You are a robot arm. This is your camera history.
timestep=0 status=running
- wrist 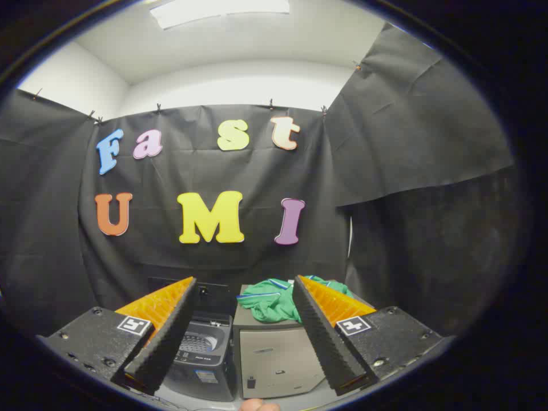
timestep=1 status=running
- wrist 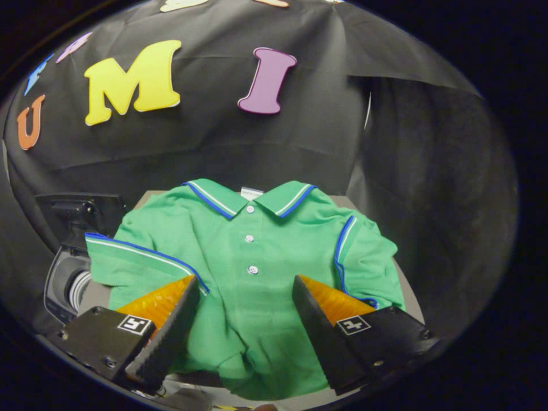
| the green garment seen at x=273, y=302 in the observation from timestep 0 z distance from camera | 43.6 cm. |
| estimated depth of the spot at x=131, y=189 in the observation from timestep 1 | 55.1 cm. |
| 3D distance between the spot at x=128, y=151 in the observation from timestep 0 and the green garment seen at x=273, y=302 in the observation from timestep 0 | 126.4 cm. |
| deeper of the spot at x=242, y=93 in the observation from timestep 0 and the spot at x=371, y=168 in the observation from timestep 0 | The spot at x=242, y=93 in the observation from timestep 0. |
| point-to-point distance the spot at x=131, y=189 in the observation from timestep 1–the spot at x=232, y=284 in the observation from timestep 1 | 67.4 cm. |
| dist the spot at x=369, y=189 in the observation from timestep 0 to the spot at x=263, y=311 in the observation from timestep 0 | 67.1 cm. |
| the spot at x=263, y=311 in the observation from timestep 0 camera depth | 40.2 cm. |
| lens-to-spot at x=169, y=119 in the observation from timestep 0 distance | 94.9 cm. |
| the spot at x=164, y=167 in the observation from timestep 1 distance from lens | 54.2 cm. |
